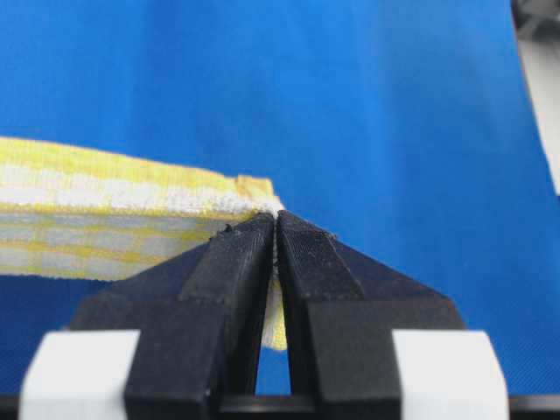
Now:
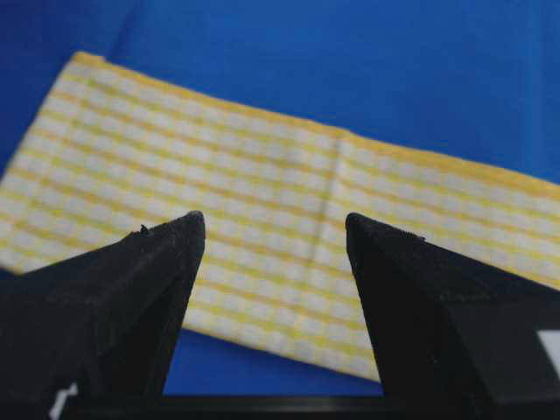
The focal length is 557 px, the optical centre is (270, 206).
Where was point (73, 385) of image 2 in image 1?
on the gripper
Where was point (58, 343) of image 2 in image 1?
on the gripper
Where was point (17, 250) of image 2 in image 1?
out of view
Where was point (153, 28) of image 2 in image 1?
out of view
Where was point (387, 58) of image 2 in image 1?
out of view
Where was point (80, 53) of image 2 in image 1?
out of view
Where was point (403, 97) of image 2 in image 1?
out of view
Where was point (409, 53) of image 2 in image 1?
out of view
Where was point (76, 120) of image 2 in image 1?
out of view
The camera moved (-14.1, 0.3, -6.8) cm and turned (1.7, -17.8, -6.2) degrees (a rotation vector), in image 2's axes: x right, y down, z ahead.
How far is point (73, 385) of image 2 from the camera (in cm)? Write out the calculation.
Same point in image 1: it moves with the camera, so can't triangulate
Depth by eye ~ 8.8 cm
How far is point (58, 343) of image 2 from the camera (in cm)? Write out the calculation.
Same point in image 1: it moves with the camera, so can't triangulate
Depth by eye ~ 8.9 cm
